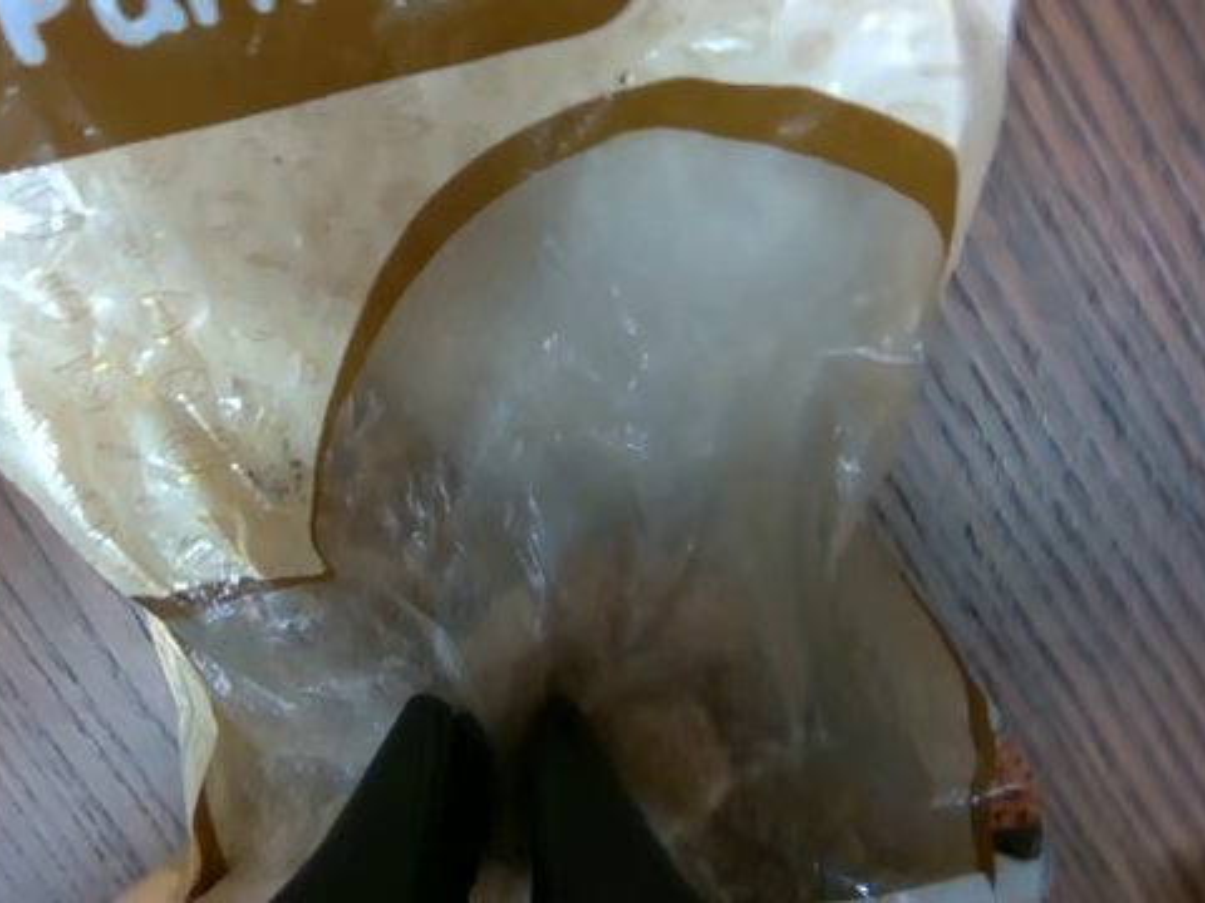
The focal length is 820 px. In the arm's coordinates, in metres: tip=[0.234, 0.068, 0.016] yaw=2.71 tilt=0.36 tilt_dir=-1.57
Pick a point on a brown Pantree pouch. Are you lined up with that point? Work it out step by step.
Brown Pantree pouch: at (405, 297)
Spot straight below the gripper: (514, 651)
Gap right in the image ≈ -0.017 m
Gap up in the image ≈ 0.053 m
Image right, in the arm's axes = (cos(yaw), sin(yaw)) = (cos(2.71), sin(2.71)) = (-0.908, 0.418)
Image up, in the arm's axes = (-sin(yaw), cos(yaw)) = (-0.418, -0.908)
Move = gap right × image right + gap up × image up = -0.017 × (-0.908, 0.418) + 0.053 × (-0.418, -0.908) = (-0.007, -0.055) m
New position = tip + move = (0.234, 0.068) + (-0.007, -0.055) = (0.227, 0.013) m
Distance to move = √((-0.007)² + (-0.055)²) = 0.055 m
Lined up (within 0.02 m)? 0.055 ≥ 0.02, so no
